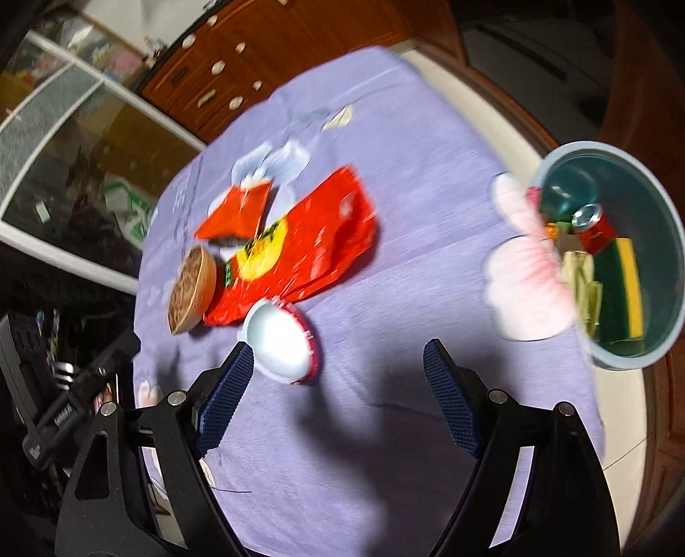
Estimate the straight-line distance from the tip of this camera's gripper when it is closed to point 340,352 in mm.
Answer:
51

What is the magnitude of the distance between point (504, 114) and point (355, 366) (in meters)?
0.967

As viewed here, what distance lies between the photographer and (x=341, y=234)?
16.2 cm

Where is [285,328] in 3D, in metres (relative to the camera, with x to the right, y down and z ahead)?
(-0.040, 0.039, 0.192)

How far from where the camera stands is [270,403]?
19.2cm

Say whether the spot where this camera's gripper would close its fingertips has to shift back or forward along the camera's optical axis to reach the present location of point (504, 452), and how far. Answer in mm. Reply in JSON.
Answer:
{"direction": "back", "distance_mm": 84}

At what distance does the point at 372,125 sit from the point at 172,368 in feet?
1.214

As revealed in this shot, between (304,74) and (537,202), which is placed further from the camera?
(304,74)

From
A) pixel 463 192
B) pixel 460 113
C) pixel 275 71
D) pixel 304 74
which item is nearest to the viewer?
pixel 463 192

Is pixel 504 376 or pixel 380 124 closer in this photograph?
pixel 504 376

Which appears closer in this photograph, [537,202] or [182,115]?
[537,202]

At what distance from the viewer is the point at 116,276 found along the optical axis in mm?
598

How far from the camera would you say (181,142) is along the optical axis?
1.129 metres

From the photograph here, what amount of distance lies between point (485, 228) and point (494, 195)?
0.027 meters

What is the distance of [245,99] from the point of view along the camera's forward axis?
3.500ft

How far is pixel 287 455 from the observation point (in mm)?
170

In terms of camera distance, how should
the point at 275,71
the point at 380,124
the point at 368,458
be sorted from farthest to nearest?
the point at 275,71 → the point at 380,124 → the point at 368,458

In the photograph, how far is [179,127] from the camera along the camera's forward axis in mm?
1054

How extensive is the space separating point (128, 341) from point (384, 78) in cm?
36.7

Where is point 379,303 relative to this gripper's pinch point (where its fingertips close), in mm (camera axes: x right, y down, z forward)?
(25, -18, 45)

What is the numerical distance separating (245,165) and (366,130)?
0.170 metres

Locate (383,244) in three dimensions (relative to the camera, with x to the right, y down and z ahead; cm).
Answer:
(3.1, -2.3, 18.6)

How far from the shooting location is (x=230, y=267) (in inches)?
10.33

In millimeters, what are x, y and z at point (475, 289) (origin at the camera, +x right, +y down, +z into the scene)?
(83, 8, 146)

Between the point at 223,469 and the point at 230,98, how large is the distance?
145.0 centimetres

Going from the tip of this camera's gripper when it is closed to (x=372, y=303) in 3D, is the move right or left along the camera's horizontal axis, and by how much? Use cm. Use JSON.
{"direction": "right", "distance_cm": 2.1}

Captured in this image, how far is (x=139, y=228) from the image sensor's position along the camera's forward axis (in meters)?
1.008
